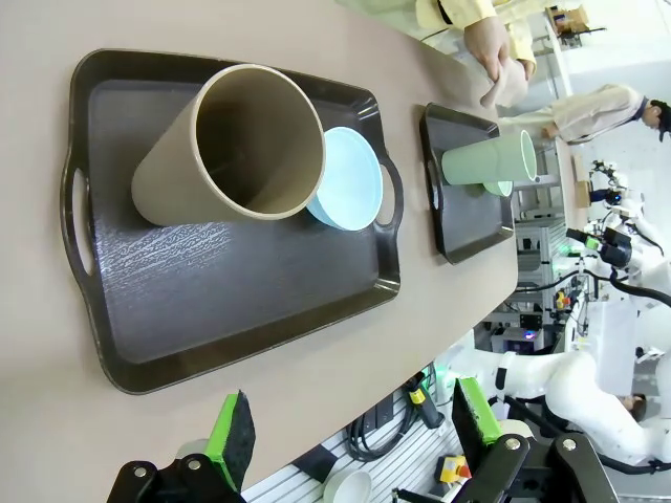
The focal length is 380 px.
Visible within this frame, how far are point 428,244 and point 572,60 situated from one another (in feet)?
11.528

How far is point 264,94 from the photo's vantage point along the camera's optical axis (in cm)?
21.3

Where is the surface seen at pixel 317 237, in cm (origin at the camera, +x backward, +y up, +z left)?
(-43.8, 2.4, 1.8)

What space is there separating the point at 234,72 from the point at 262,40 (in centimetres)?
25.5

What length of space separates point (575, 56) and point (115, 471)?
160.65 inches

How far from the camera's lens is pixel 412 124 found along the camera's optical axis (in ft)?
1.964

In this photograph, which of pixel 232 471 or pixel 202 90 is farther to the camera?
pixel 202 90

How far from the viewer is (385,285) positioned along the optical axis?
515 millimetres

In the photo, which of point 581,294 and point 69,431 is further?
point 581,294

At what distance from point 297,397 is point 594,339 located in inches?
89.21

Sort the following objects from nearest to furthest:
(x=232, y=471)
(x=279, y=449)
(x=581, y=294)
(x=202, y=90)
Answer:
1. (x=232, y=471)
2. (x=202, y=90)
3. (x=279, y=449)
4. (x=581, y=294)

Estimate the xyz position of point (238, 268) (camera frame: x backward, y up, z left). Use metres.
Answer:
(-0.363, -0.011, 0.092)

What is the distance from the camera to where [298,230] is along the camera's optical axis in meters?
0.418

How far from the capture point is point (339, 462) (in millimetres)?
659

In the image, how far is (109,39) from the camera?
0.260 meters

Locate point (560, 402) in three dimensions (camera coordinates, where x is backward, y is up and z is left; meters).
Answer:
(-0.703, -0.325, -0.509)

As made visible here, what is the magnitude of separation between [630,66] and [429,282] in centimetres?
356.1

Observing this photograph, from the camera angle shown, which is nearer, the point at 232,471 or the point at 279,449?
the point at 232,471

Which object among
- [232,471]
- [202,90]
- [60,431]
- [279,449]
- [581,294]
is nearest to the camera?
[232,471]

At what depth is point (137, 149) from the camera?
28.8cm

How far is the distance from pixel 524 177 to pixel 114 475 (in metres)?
0.672

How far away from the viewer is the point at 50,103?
230mm

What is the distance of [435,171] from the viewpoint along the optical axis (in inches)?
24.00
